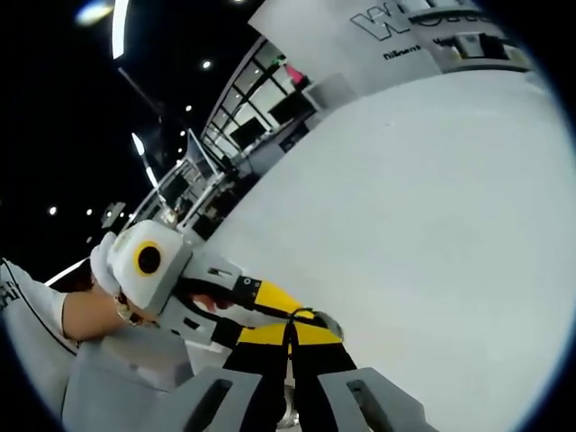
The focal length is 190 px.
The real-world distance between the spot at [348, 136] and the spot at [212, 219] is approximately 382.6 cm.
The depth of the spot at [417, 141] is 23.5 cm.
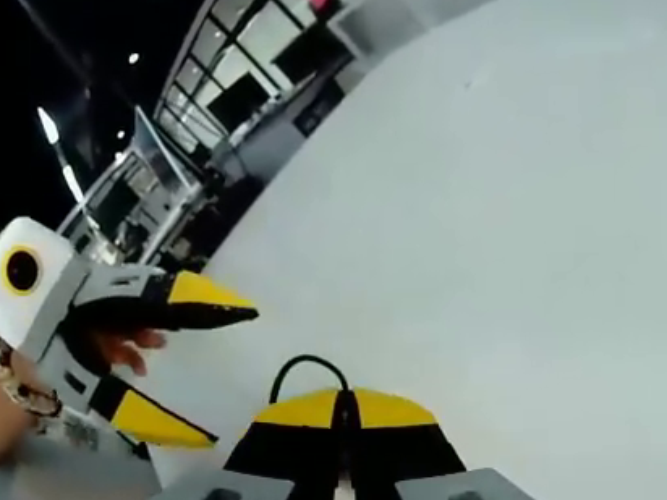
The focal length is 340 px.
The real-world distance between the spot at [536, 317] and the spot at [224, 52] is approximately 461.9 cm.
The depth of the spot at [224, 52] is 369.4 cm.
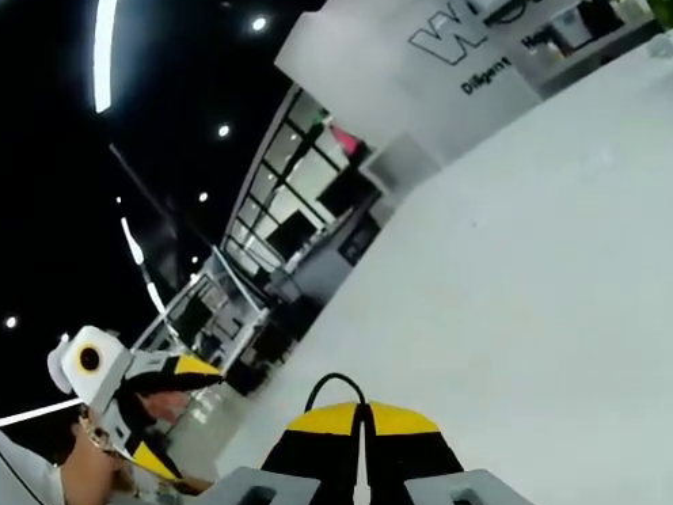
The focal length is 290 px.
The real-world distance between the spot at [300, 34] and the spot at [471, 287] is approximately 274.5 cm.
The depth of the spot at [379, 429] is 7.6 cm.
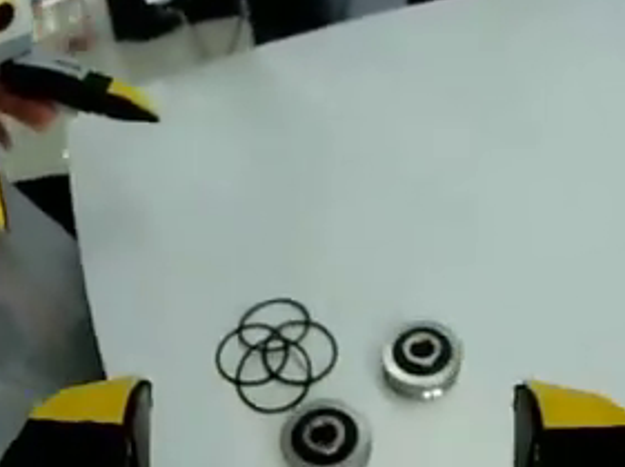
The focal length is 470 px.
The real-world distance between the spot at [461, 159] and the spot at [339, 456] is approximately 27.7 cm.
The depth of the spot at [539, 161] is 37.1 cm.
